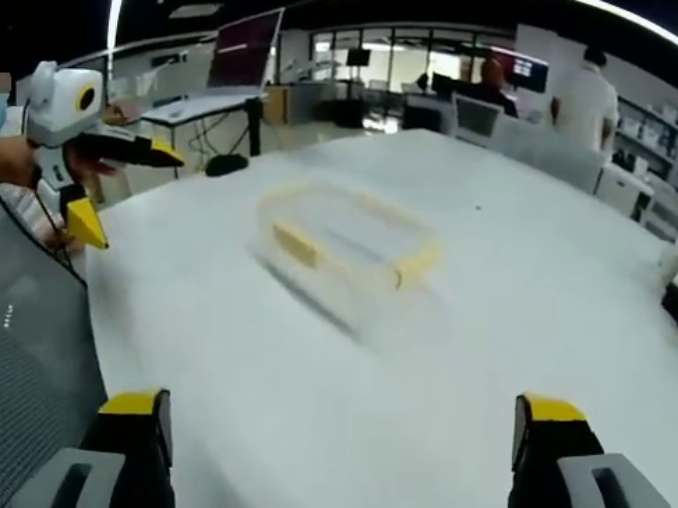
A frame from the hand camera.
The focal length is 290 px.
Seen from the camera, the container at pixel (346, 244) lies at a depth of 37.0cm.
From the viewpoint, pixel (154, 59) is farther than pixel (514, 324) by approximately 373.9cm.
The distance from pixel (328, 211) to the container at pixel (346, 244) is 9.4cm.
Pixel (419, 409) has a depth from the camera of 19.3cm.
